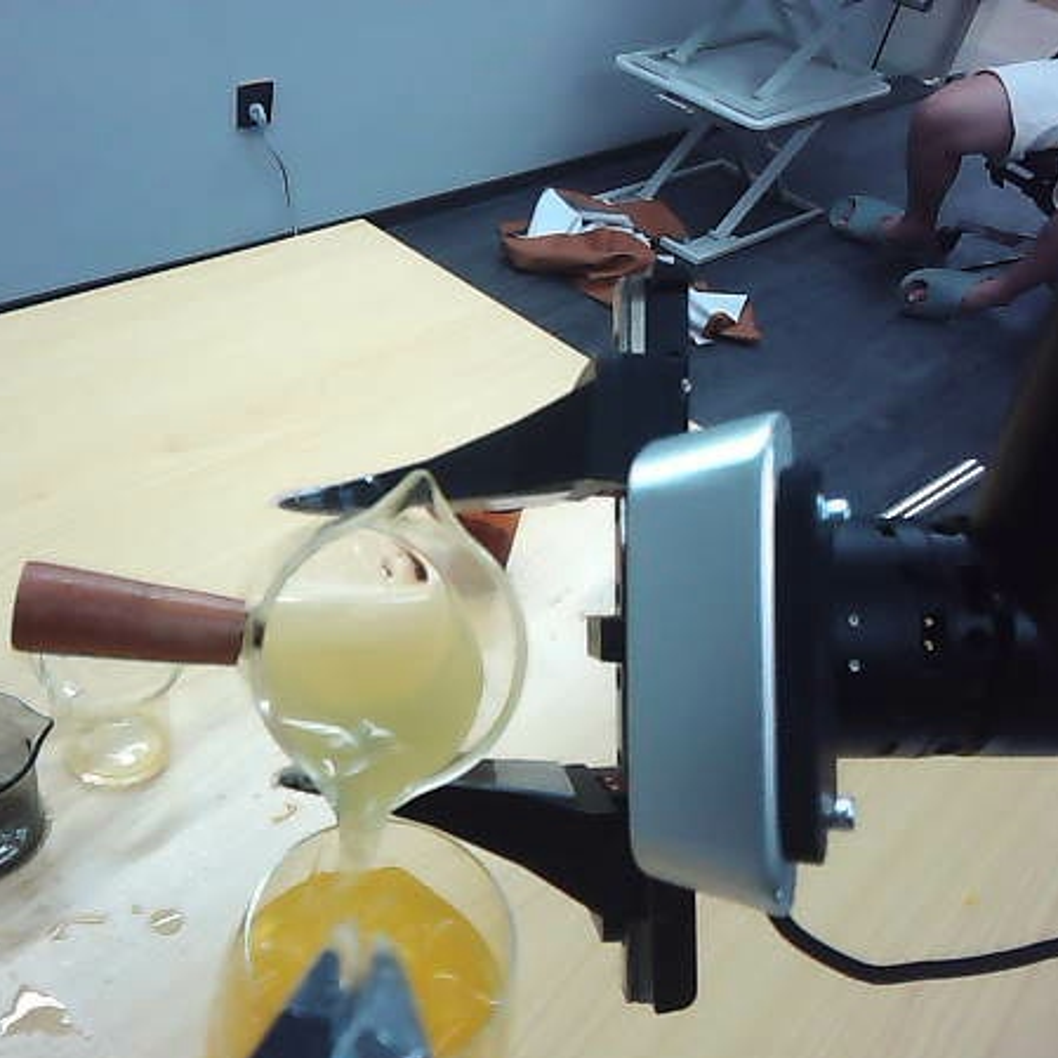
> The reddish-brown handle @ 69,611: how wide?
1.6cm.
